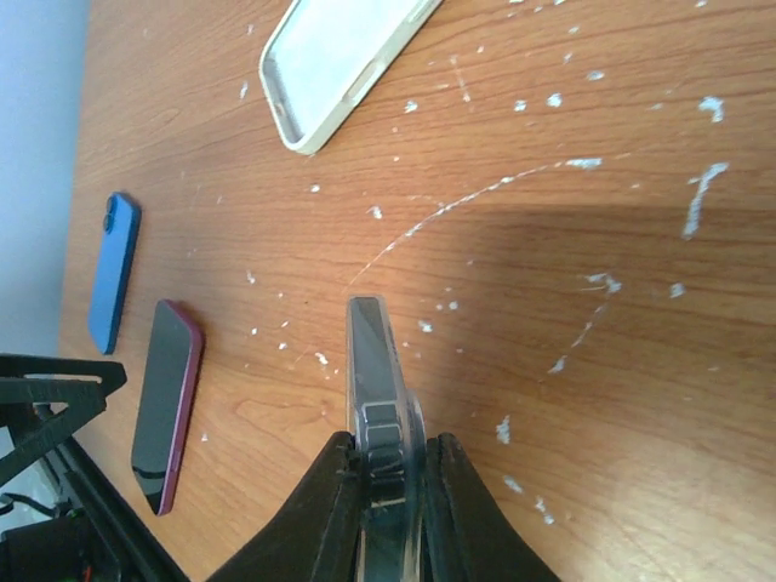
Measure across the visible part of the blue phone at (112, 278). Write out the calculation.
Real size ≈ 14.9 cm
Edge pixels: (100, 350), (126, 195)
Apparent size = √((126 − 100)² + (350 − 195)²) = 157 px
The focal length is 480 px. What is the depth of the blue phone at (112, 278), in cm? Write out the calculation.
Depth = focal length × real size ÷ apparent size = 480 × 14.9 ÷ 157 = 45.6 cm
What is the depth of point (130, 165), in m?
0.443
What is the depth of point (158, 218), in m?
0.386
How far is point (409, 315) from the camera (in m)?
0.192
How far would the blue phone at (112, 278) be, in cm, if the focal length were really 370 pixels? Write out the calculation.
Depth = focal length × real size ÷ apparent size = 370 × 14.9 ÷ 157 = 35.1 cm
